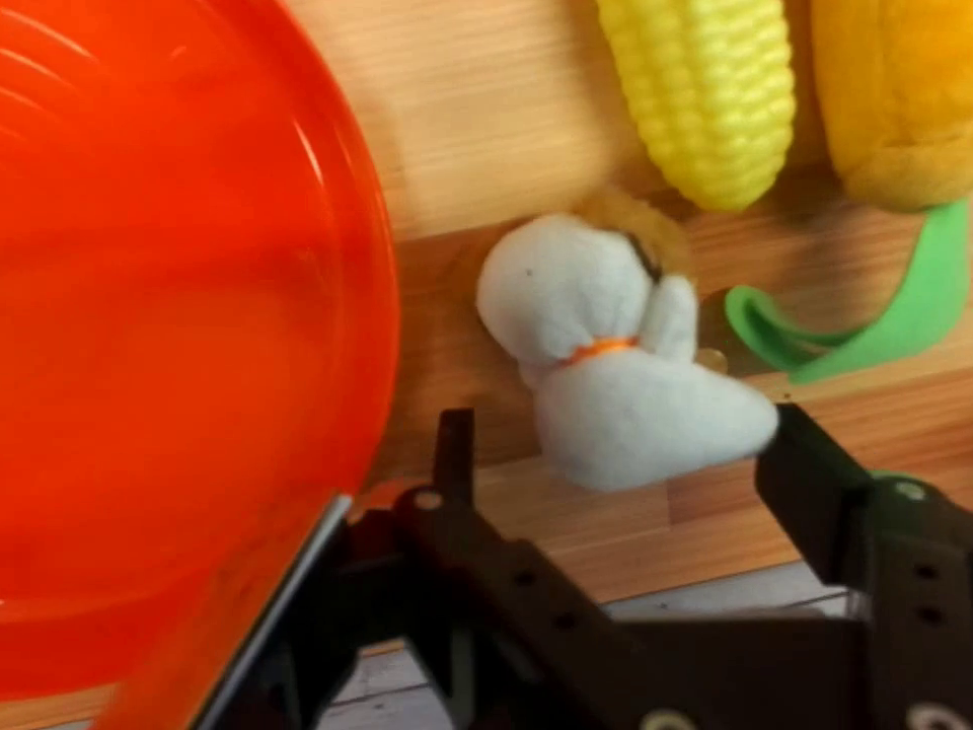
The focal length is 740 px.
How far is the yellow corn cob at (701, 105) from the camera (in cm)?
14.1
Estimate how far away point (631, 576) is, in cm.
20.9
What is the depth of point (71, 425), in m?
0.174
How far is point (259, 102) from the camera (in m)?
0.154
